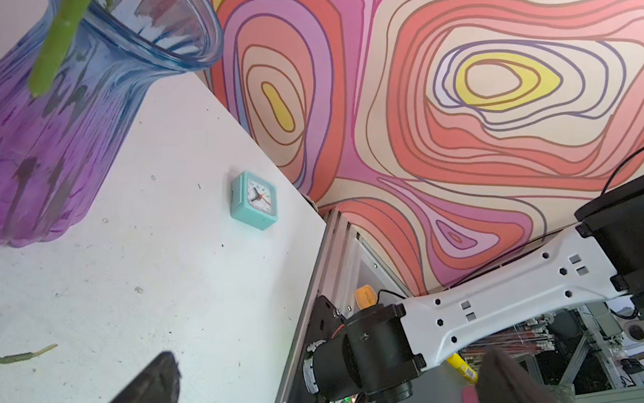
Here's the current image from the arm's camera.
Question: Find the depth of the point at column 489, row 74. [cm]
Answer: ~52.6 centimetres

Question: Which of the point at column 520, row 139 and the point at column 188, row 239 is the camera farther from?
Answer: the point at column 520, row 139

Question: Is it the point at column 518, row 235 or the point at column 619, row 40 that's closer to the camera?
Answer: the point at column 619, row 40

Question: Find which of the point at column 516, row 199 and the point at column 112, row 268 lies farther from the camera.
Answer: the point at column 516, row 199

